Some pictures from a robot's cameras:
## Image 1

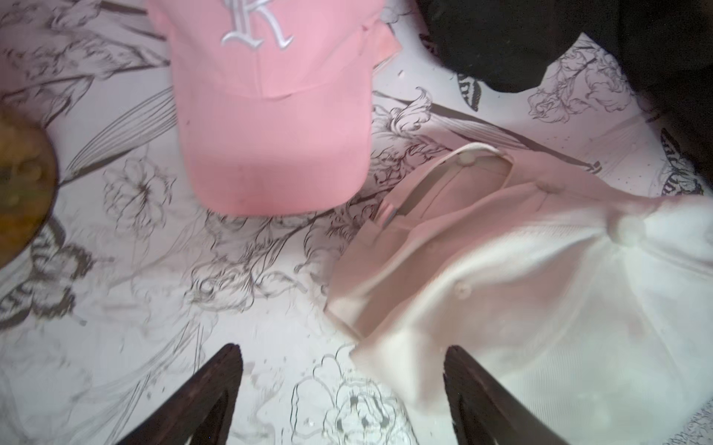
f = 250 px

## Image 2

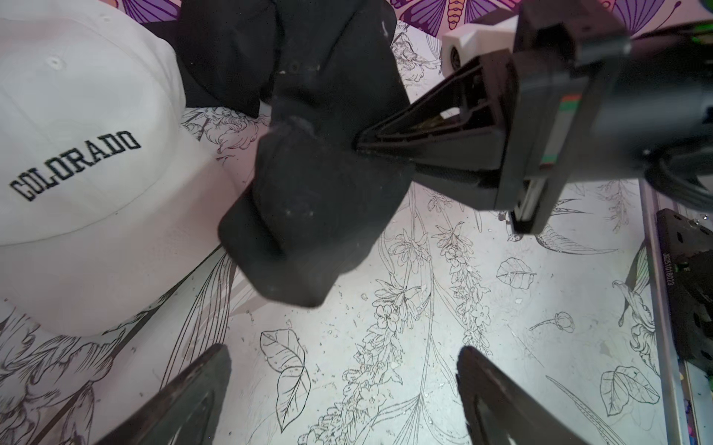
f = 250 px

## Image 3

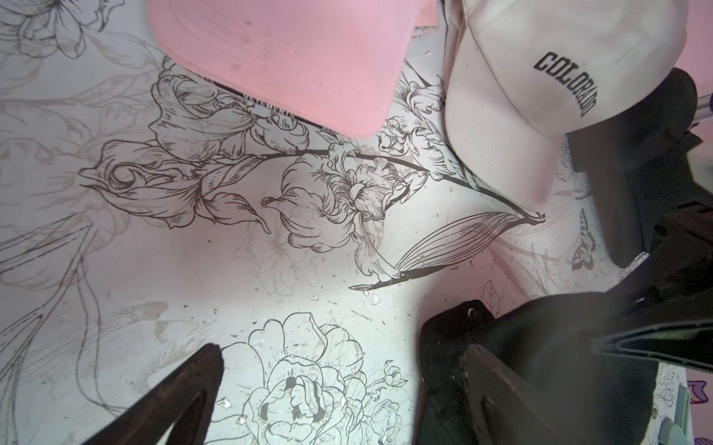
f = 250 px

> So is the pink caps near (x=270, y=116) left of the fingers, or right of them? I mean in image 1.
Left, that's it.
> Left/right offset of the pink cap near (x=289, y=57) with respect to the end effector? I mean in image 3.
About 2.8 cm to the left, I think.
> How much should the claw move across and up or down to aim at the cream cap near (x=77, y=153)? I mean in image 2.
Needs 18.6 cm to the left and 4.7 cm up to point at the cream cap near (x=77, y=153).
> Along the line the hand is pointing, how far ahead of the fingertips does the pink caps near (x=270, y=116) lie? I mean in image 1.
12.2 cm or so.
